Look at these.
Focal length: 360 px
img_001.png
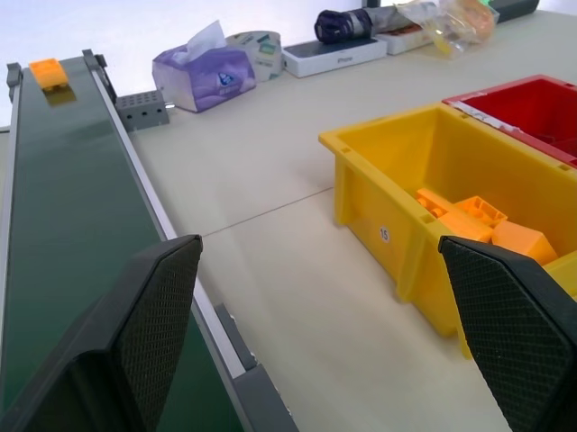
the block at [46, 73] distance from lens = 0.435m
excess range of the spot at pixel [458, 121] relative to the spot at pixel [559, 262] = 0.082m
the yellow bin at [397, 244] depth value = 0.238m
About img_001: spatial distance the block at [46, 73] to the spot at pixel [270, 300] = 0.414m
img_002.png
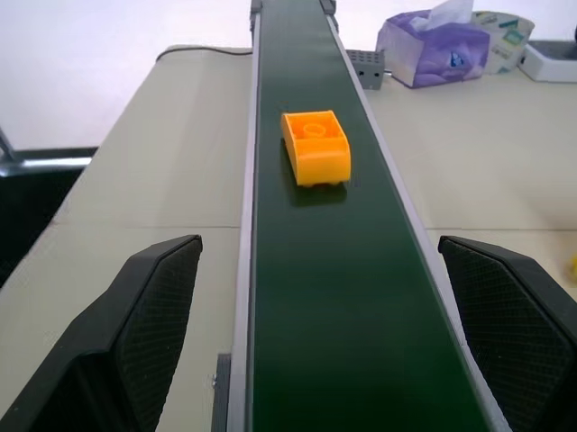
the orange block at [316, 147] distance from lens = 0.191m
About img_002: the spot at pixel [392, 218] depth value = 0.181m
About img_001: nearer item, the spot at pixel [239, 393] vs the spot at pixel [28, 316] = the spot at pixel [239, 393]
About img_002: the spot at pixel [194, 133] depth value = 0.383m
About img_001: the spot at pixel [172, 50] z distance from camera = 0.513m
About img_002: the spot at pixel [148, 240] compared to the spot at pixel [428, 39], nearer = the spot at pixel [148, 240]
